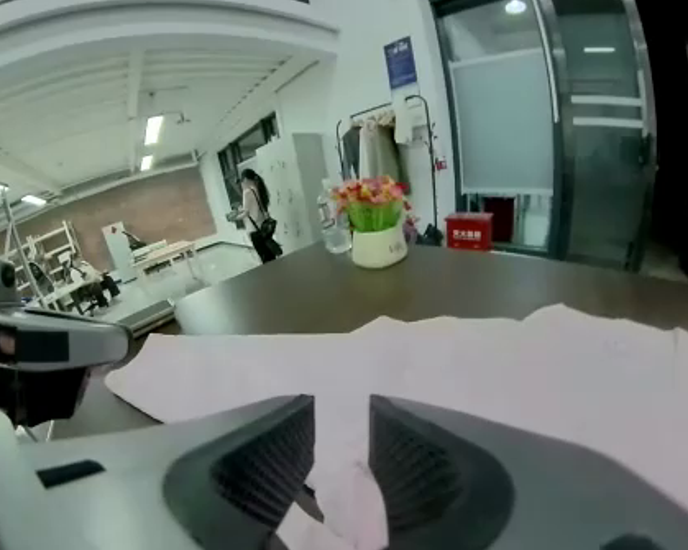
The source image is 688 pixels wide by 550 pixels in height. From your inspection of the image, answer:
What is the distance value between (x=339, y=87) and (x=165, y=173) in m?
5.50

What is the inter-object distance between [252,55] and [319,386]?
11.615 feet

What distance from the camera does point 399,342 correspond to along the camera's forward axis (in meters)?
0.28

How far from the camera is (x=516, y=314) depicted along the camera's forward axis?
0.973 feet

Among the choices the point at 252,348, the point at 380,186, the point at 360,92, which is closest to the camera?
the point at 252,348

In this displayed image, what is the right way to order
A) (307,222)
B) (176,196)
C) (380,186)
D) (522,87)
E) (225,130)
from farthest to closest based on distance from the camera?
(176,196) > (225,130) > (307,222) > (522,87) > (380,186)

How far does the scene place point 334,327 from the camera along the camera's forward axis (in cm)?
34.7

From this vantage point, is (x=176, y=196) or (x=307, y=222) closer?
(x=307, y=222)

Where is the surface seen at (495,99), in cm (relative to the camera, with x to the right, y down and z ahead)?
(134.3, -156.1, 173.0)

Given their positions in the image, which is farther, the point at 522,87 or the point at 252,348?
the point at 522,87

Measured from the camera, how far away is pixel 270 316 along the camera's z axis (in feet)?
1.34

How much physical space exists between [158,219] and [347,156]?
5.86 meters

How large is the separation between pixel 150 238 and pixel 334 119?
5.70 m

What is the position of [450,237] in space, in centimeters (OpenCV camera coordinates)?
(87.8, -31.2, 193.7)

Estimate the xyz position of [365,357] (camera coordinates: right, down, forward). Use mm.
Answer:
(24, 93, 271)

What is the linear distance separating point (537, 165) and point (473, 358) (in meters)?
2.38

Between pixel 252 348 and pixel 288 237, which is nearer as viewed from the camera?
pixel 252 348

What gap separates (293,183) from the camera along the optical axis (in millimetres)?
2921

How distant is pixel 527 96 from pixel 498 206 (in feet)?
3.44

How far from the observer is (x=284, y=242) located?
140.40 inches

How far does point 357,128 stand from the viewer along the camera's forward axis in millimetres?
2101

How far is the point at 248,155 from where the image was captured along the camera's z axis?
494.4cm

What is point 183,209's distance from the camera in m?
5.87
